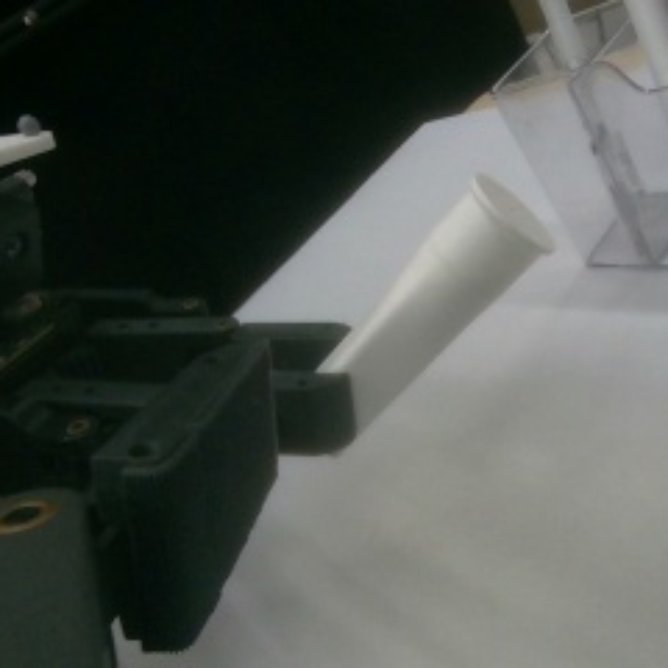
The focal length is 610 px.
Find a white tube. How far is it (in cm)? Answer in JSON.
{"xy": [488, 240], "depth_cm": 14.3}
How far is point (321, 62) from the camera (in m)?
1.23
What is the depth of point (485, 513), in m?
0.23
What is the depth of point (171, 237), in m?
1.15
